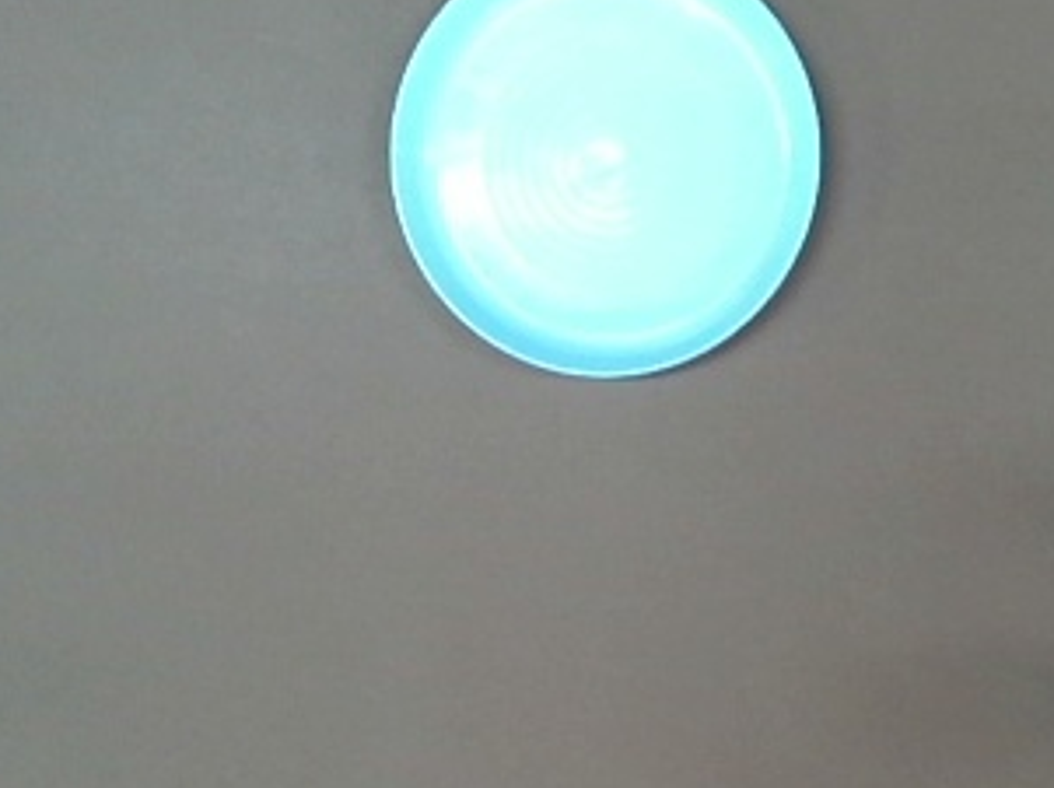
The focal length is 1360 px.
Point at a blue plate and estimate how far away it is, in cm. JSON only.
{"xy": [607, 120], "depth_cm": 58.8}
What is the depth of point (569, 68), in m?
0.585
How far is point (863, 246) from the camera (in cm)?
59.6
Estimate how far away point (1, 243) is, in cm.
61.8
